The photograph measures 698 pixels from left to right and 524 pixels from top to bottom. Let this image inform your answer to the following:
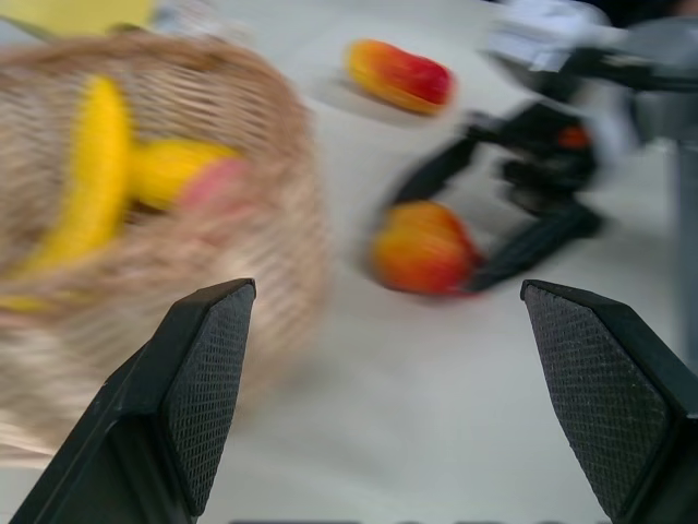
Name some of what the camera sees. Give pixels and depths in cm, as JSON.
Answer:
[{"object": "basket wall", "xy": [252, 218], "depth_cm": 14.4}]

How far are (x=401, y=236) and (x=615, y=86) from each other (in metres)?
0.120

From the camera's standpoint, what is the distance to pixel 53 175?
0.253 meters

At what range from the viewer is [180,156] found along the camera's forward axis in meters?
0.244

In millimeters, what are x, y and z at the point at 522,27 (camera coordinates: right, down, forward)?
(81, -111, 200)

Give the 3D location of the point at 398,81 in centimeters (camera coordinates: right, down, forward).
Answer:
(4.1, -15.5, 36.4)

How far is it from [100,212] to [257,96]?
0.099 metres

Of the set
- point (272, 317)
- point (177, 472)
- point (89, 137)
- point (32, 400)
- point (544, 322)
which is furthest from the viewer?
point (89, 137)

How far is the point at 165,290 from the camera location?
0.429 feet

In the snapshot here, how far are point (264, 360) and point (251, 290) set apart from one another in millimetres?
92

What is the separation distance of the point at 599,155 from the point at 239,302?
0.606 feet

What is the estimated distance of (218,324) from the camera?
8.0 centimetres

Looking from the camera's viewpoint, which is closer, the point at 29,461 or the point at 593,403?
the point at 593,403

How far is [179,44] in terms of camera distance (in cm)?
22.2

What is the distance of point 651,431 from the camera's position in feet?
0.200

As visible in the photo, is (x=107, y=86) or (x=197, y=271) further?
(x=107, y=86)

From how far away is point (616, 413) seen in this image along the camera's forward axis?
6.9 centimetres

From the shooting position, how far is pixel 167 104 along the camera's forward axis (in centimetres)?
24.8
